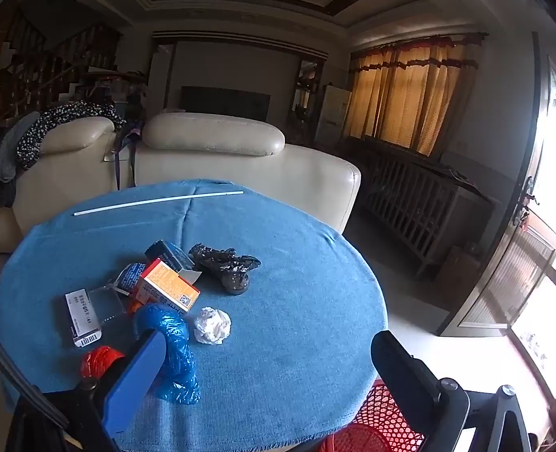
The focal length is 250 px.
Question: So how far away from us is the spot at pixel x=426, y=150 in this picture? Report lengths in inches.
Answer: The camera is 100.7 in from the spot at pixel x=426, y=150.

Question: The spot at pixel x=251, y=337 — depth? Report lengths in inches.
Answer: The depth is 13.1 in.

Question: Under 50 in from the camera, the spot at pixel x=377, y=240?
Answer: No.

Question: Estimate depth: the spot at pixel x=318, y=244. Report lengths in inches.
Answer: The depth is 25.1 in.

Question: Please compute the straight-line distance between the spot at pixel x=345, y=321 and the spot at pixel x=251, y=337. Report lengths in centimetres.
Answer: I'd say 17.4 cm.

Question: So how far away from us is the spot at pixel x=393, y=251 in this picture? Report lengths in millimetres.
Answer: Estimated at 2177 mm.

